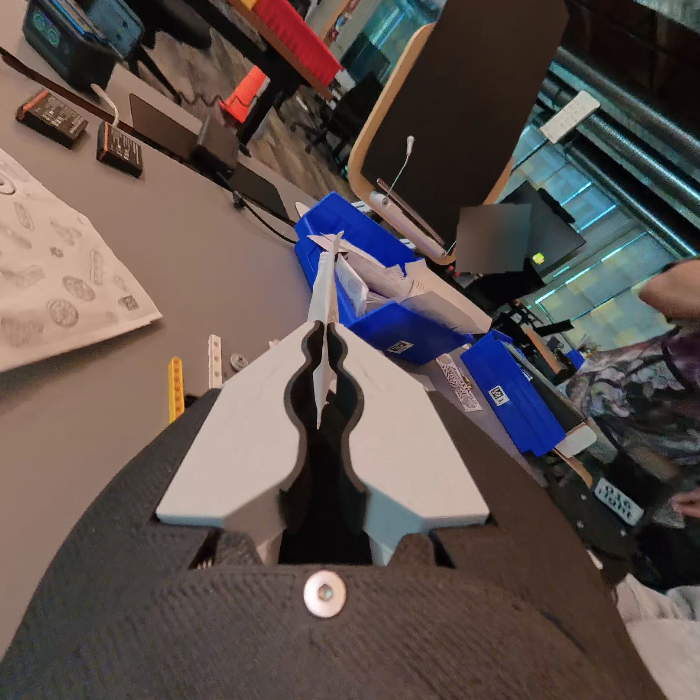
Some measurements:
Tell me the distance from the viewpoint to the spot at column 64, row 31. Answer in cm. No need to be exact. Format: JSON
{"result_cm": 35}

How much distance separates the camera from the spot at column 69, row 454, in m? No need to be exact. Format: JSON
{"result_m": 0.18}

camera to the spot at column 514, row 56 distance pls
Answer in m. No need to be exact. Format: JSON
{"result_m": 0.59}

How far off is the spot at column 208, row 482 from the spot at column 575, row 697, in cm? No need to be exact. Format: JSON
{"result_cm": 6}

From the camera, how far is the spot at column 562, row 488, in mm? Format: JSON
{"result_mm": 374}

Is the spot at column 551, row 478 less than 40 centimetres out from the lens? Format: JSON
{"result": false}

